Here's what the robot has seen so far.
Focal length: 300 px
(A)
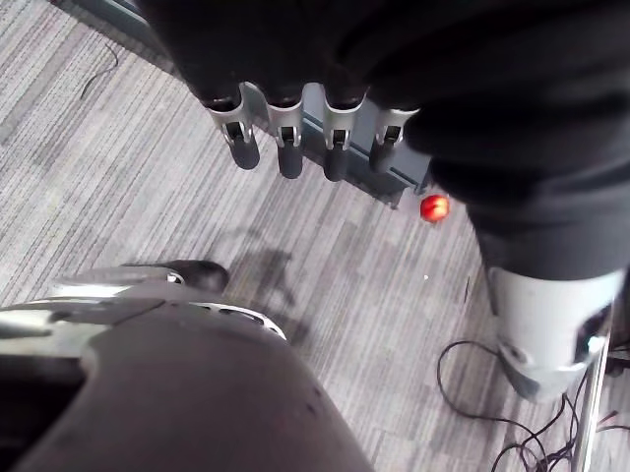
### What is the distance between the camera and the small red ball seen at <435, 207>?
Somewhere near 714 millimetres.

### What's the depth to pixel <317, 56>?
Approximately 68 millimetres.

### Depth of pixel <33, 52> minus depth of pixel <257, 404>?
It's 408 millimetres deeper.

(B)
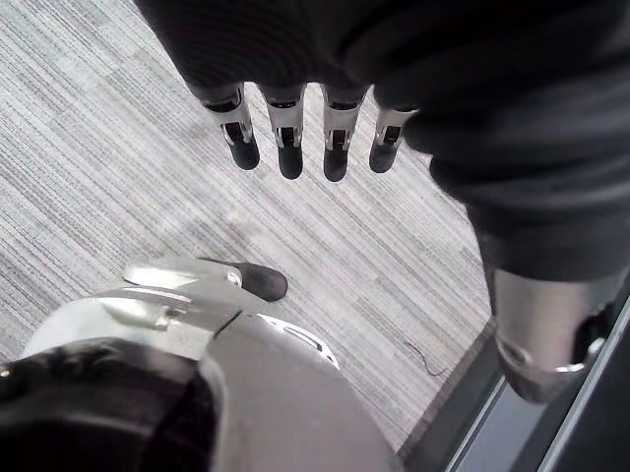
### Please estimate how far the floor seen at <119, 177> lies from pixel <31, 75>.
I'd say 243 millimetres.

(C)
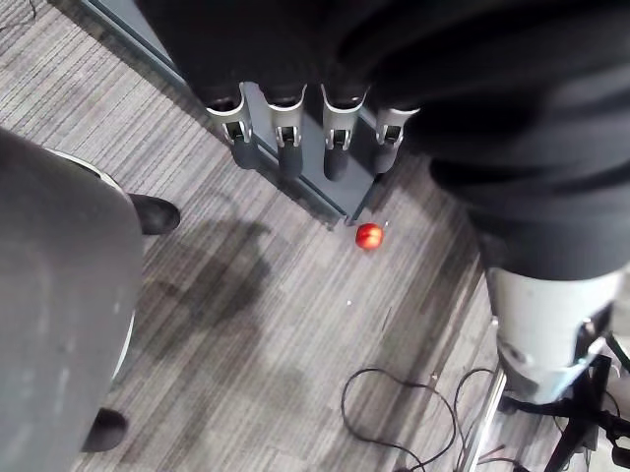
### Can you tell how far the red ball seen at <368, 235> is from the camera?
710 millimetres or so.

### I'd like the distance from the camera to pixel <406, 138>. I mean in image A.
71 millimetres from the camera.

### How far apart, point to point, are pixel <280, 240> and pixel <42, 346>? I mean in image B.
About 425 millimetres apart.

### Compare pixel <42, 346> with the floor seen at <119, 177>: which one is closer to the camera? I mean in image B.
Pixel <42, 346> is the nearer one.

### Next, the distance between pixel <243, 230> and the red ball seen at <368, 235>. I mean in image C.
Around 289 millimetres, point to point.

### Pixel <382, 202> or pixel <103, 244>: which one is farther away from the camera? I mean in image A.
Pixel <382, 202>, I'd say.

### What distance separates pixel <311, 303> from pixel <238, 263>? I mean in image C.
Close to 195 millimetres.

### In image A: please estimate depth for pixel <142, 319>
Close to 154 millimetres.

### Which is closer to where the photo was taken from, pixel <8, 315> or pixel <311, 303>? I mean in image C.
Pixel <8, 315> is nearer the lens.

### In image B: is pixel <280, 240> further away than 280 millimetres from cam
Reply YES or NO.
YES.

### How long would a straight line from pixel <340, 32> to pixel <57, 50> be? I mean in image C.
About 728 millimetres, straight-line.

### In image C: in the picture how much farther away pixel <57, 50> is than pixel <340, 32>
Roughly 461 millimetres.

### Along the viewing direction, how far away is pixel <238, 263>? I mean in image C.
It's about 636 millimetres away.

